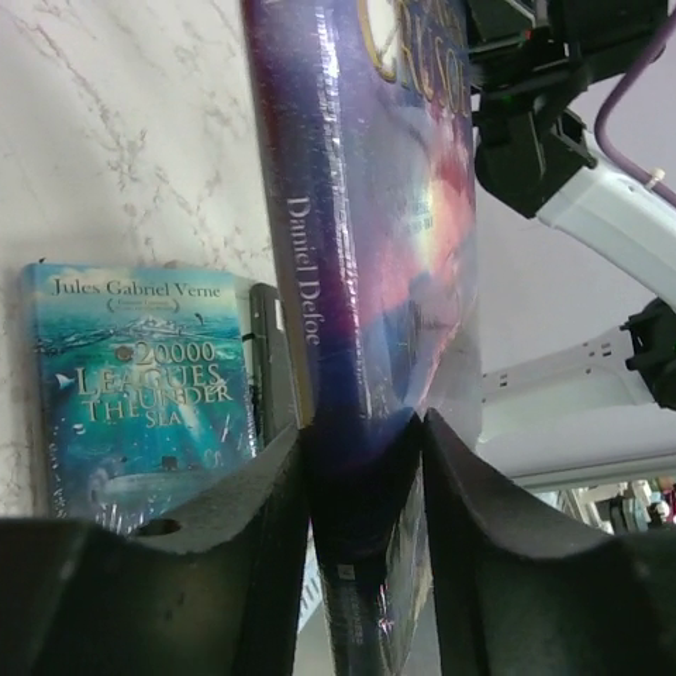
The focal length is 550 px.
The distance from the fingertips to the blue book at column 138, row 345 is 31.0 centimeters.
